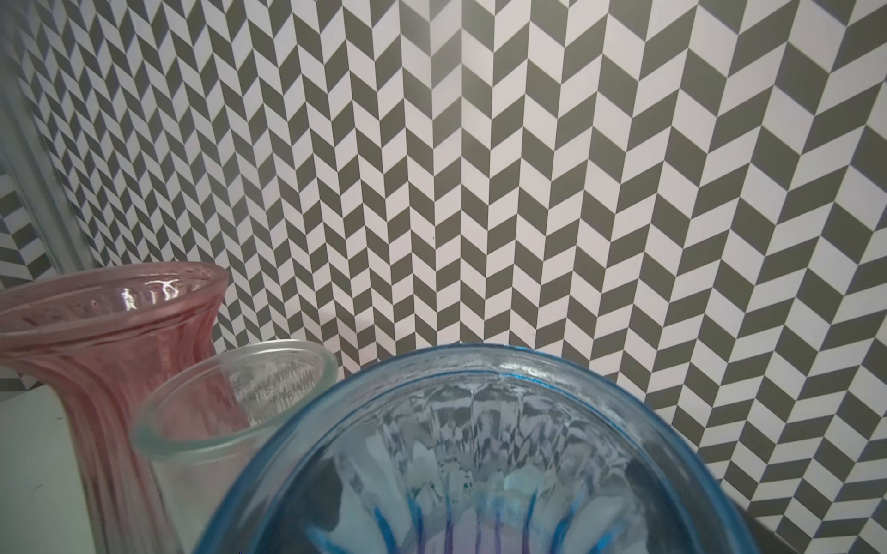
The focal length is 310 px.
The along-axis distance from the fingertips to the red ribbed vase works out to 0.05 metres.
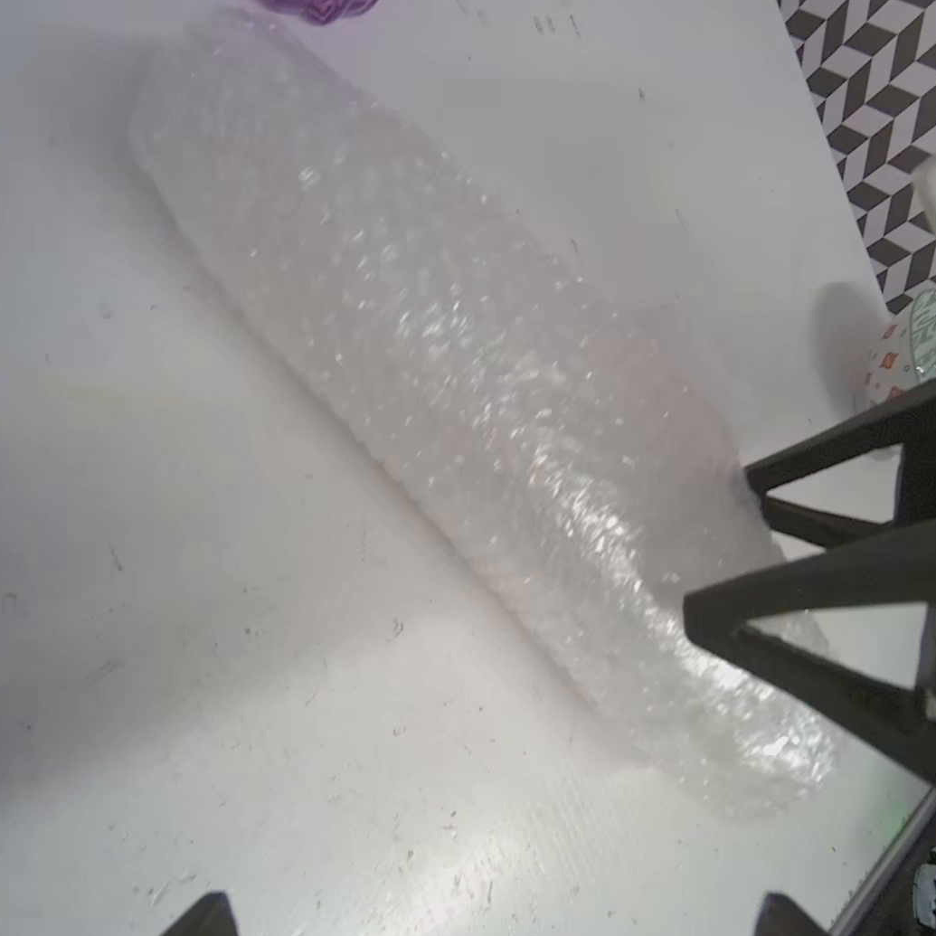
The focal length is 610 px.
The along-axis distance from the fingertips to the bubble wrap at <532, 419> works out to 0.14 metres.
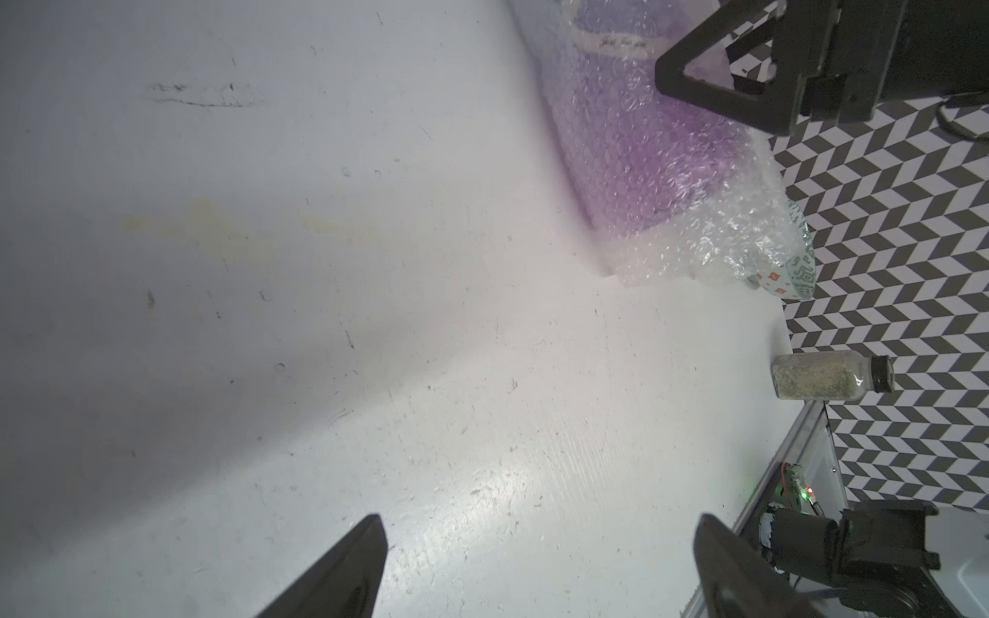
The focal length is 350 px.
The along-axis distance from the fingertips to the bubble wrap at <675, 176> works out to 0.18 metres.
